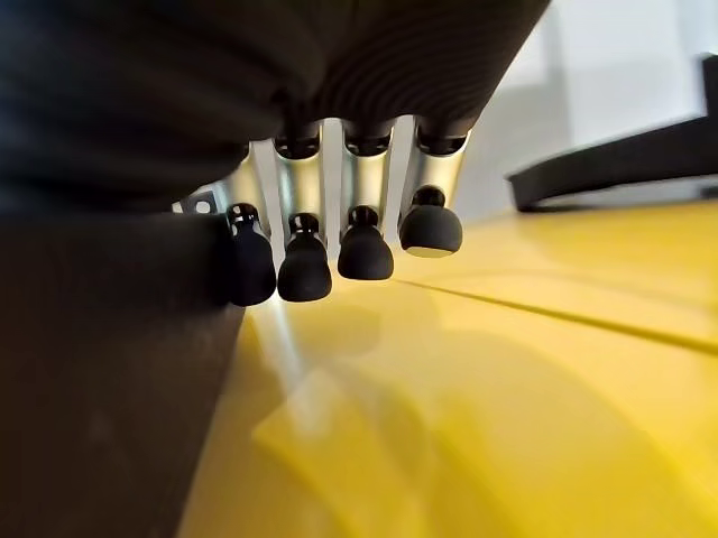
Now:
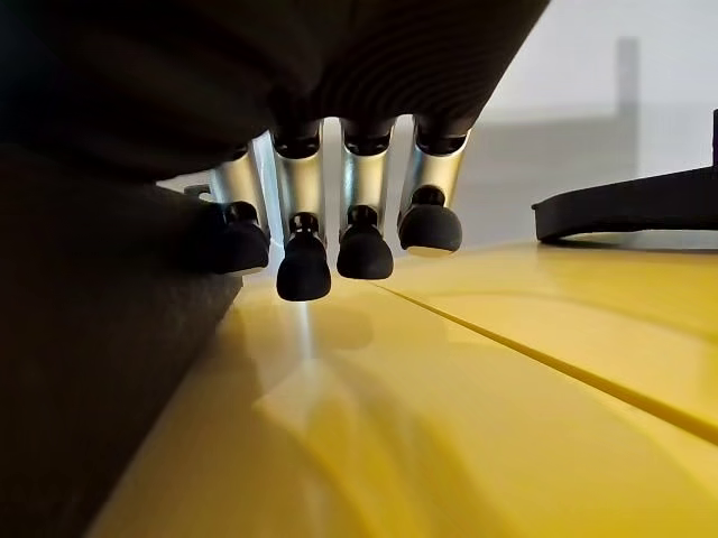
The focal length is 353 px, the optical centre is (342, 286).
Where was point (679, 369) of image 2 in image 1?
out of view
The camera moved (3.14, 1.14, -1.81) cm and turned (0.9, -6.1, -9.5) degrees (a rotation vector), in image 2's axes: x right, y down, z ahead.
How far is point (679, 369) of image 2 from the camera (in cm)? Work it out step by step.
In image 1: out of view, so can't triangulate
Depth ≈ 8.5 cm
